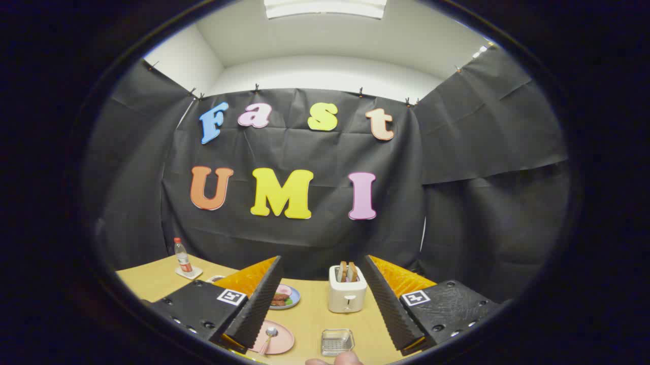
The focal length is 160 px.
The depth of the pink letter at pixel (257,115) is 37.5 inches.
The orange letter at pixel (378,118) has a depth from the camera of 42.3 inches.
